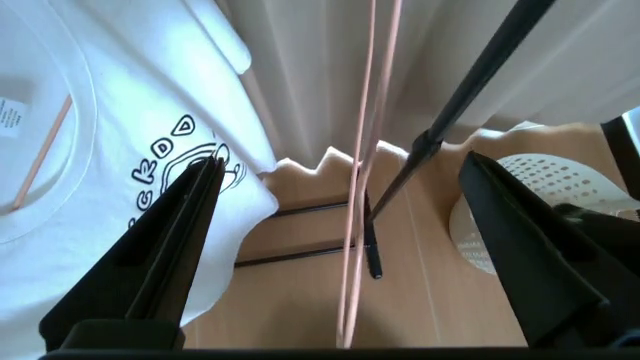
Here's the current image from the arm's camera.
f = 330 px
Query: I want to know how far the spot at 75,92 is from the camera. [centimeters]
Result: 28.2
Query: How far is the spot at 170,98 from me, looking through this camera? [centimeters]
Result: 38.9
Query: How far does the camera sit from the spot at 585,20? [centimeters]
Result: 63.3
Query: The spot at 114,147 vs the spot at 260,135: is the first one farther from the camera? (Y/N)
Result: N
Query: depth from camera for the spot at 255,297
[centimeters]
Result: 117.5
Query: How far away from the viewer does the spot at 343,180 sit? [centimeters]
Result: 129.6
